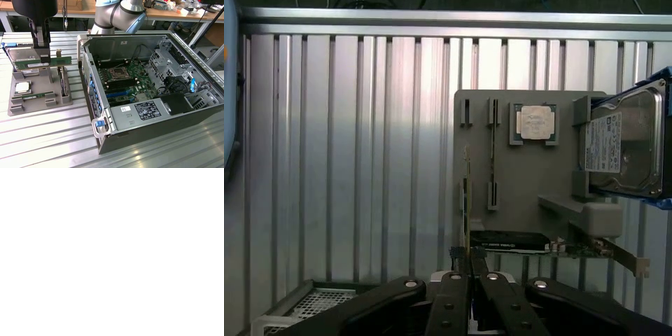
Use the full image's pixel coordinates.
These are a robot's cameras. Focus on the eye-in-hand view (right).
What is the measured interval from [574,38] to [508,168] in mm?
202

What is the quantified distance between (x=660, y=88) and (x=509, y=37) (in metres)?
0.212

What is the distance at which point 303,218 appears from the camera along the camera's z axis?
0.388 m

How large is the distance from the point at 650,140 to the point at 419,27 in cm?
31.1

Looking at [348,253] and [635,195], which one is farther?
[348,253]

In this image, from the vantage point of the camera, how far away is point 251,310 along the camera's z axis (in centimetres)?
38.8

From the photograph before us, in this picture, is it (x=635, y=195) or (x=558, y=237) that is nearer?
(x=635, y=195)

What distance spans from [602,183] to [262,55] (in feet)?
1.568

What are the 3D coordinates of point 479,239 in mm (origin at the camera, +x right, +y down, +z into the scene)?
(36, 76, 308)

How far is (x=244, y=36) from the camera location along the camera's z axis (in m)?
0.384

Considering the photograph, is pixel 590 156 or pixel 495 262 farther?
pixel 495 262

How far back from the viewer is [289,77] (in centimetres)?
38.6

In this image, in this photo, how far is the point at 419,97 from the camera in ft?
1.254

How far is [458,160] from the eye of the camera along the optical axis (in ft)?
1.229

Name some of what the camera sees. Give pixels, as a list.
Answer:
- ram (466, 202)

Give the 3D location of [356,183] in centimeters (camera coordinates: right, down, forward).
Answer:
(-12.8, 1.6, 38.6)

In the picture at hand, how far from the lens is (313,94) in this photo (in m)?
0.386

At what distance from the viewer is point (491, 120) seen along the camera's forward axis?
352mm
